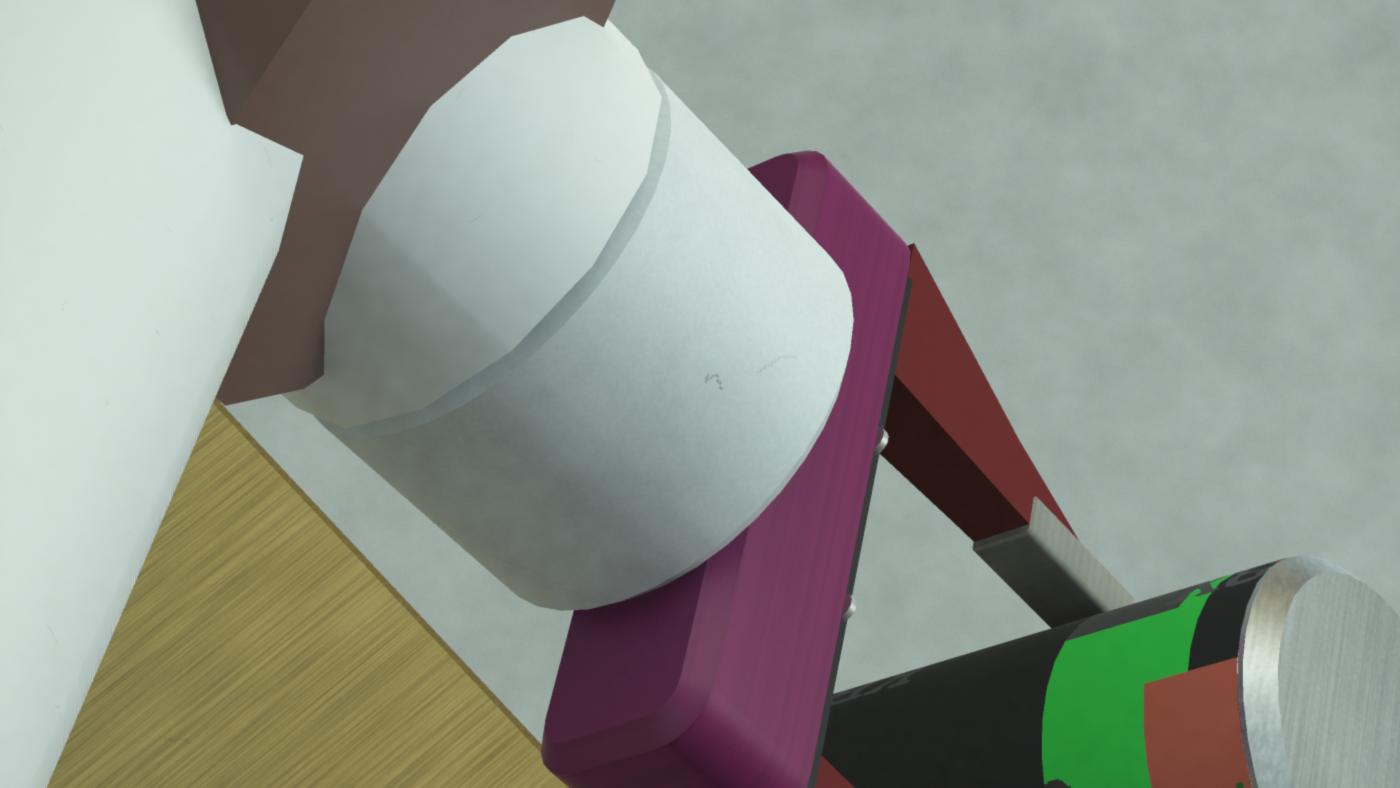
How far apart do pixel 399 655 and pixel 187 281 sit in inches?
17.18

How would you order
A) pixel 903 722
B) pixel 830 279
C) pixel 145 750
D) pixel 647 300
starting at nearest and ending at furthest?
pixel 647 300 < pixel 830 279 < pixel 903 722 < pixel 145 750

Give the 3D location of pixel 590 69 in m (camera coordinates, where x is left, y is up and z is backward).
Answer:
(0.015, 0.045, -0.452)

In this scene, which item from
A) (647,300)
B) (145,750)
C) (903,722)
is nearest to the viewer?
(647,300)

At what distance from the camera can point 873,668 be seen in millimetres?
1610

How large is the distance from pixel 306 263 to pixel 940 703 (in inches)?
6.97

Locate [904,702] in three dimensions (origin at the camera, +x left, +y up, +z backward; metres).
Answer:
(-0.036, -0.054, -0.567)

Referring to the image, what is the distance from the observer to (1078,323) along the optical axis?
5.557 feet

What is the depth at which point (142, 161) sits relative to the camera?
1.211 feet

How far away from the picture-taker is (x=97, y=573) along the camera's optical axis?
0.349 metres

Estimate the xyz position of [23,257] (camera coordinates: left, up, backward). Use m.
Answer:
(0.072, 0.015, -0.348)

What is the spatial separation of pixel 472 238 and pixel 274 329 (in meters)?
0.030

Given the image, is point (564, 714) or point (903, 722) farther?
point (903, 722)

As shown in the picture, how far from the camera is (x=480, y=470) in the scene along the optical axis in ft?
1.518

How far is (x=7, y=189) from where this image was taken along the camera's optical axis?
35.3 centimetres

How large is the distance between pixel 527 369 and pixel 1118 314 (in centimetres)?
127.0

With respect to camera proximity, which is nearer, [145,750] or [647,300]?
[647,300]

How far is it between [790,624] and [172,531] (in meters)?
0.362

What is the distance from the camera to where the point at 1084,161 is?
1.736 metres

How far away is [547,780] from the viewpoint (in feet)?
2.583

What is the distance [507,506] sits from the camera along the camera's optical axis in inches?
18.42

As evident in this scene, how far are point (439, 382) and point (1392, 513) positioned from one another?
1.259 meters
